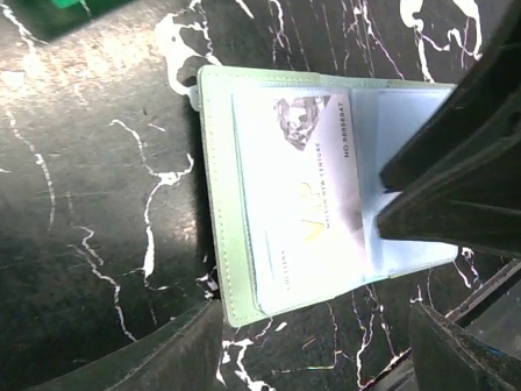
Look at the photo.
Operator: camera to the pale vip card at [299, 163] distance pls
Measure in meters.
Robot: 0.198 meters.
